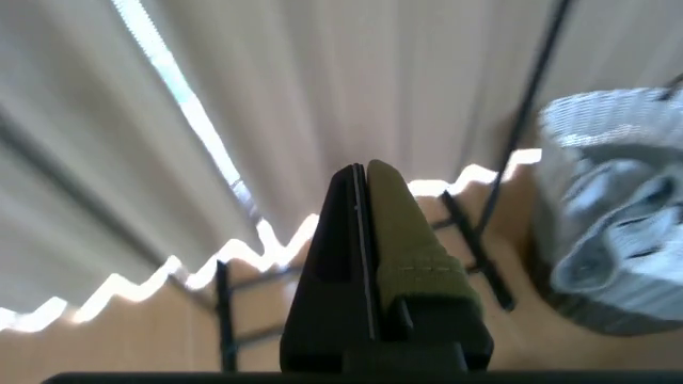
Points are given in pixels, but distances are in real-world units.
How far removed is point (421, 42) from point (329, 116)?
24.1 cm

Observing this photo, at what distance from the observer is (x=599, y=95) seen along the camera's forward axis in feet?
2.261

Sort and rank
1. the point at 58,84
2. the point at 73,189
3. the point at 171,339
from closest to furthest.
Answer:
the point at 58,84
the point at 73,189
the point at 171,339

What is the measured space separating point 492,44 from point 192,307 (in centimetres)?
103.6

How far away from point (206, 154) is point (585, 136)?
2.686 ft

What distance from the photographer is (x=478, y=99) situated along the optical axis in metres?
0.844

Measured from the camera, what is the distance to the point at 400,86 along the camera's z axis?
0.743 meters

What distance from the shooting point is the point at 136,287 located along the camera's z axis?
3.450 ft

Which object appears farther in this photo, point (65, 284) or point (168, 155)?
point (65, 284)

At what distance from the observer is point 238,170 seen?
0.780m

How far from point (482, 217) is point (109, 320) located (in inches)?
43.37

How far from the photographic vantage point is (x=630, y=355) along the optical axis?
0.792 meters

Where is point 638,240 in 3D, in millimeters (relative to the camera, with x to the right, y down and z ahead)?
(439, 74, 502)

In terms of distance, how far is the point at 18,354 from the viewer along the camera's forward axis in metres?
1.000

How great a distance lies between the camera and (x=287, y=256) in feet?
3.481

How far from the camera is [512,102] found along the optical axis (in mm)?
885

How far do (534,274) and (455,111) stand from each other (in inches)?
18.42

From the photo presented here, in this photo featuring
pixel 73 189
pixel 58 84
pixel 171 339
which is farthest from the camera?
pixel 171 339

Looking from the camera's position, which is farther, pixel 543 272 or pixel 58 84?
pixel 543 272

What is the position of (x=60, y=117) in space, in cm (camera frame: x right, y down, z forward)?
(-47.3, -12.3, 58.5)

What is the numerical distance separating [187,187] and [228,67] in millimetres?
351

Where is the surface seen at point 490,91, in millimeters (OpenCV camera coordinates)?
(367, -240, 838)
